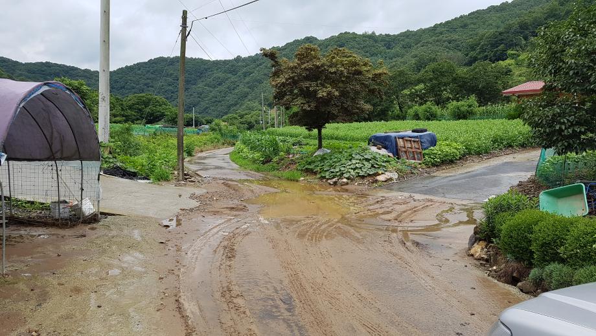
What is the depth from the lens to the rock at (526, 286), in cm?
584.4
